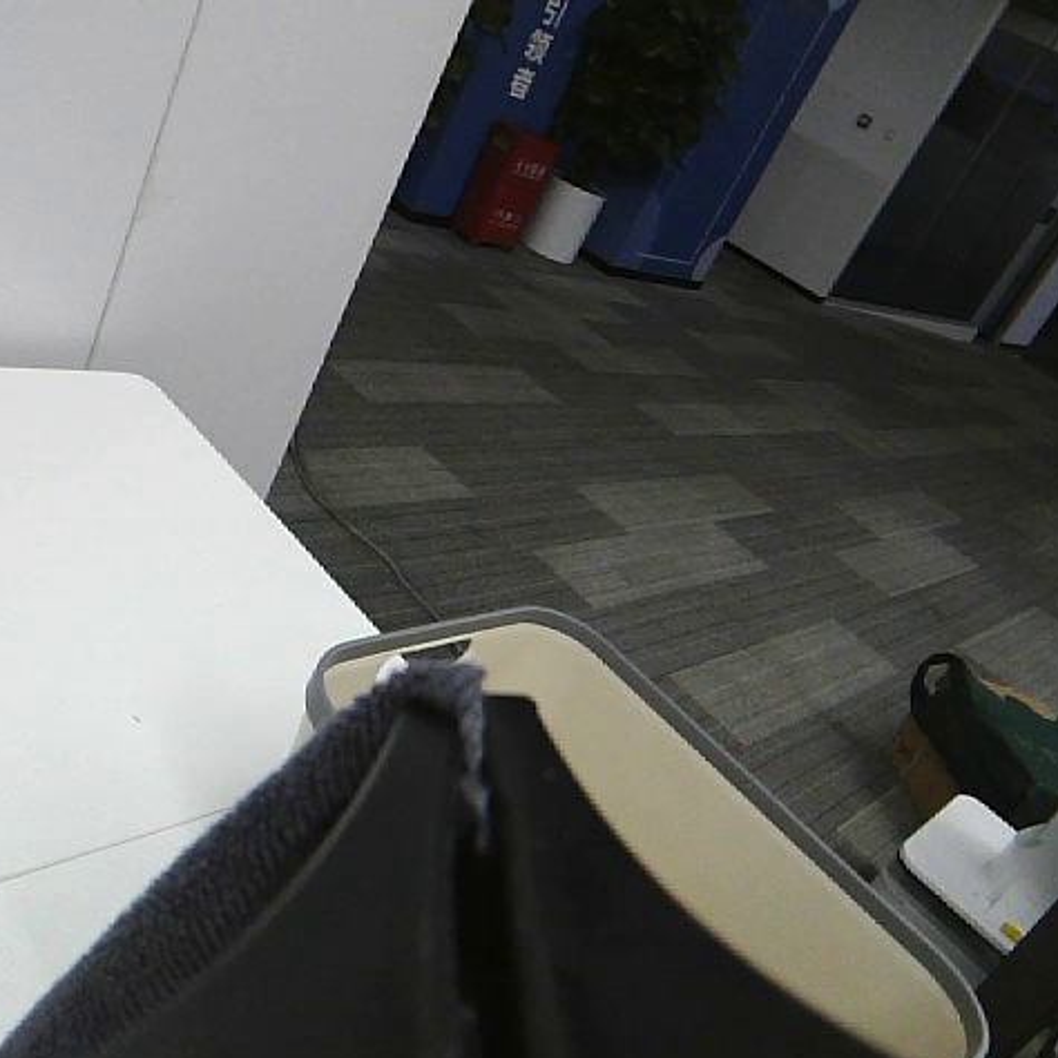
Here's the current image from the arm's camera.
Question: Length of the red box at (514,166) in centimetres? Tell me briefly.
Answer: 57.6 cm end to end.

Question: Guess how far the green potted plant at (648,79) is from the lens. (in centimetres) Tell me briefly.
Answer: 541.4 cm.

